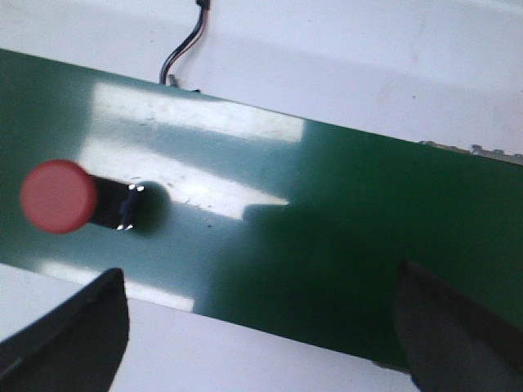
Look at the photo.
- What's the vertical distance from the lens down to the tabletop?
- 33.9 cm.
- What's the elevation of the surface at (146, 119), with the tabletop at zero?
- 6.8 cm.
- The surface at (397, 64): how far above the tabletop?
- 0.0 cm.
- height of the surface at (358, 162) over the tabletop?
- 6.9 cm.
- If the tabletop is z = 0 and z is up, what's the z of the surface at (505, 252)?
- 6.9 cm.
